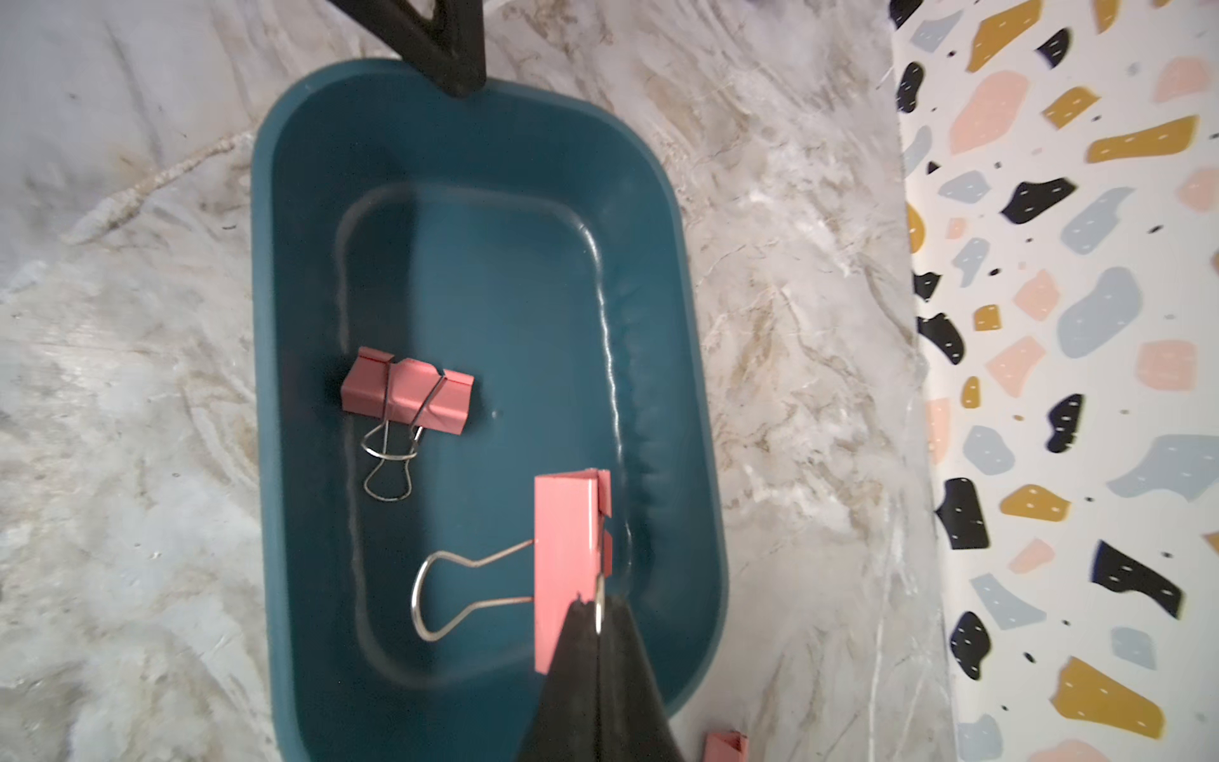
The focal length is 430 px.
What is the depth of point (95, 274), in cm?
16.4
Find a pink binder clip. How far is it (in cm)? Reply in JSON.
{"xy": [567, 560], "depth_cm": 11.0}
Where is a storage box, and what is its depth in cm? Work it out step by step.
Location: (297, 297)
Edges: (258, 417), (705, 399)
Span in the image = √((705 - 258)² + (417 - 399)²) = 447 px
Real span ≈ 16.4 cm
Distance from the camera = focal length · real span / span in the image = 430 · 16.4 / 447 = 15.8 cm
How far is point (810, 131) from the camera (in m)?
0.362
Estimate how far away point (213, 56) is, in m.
0.189
